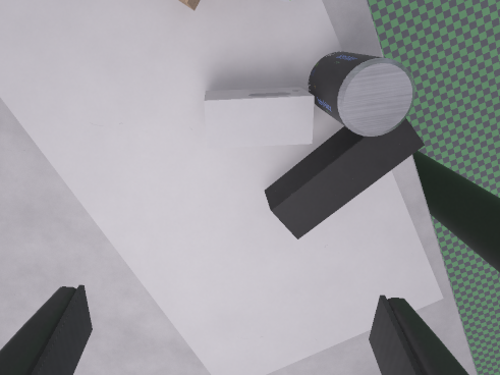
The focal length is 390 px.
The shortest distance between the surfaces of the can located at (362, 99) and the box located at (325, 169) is 1.4cm.
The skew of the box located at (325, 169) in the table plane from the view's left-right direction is 40 deg.
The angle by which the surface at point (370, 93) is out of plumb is 90 deg.
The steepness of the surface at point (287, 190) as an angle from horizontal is 89 deg.
